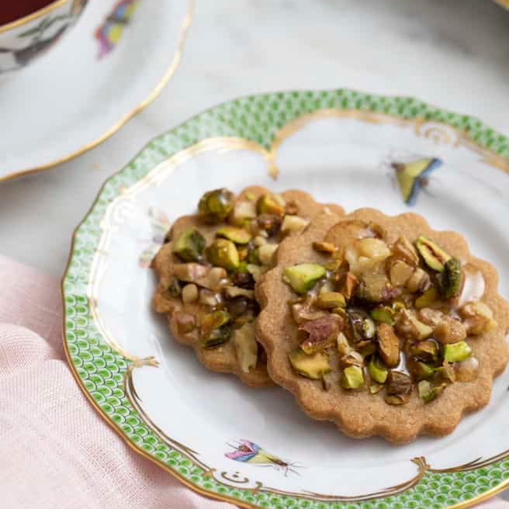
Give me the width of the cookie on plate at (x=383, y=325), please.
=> 6.5cm.
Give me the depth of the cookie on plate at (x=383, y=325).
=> 39.2cm.
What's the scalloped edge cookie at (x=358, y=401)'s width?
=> 6.4cm.
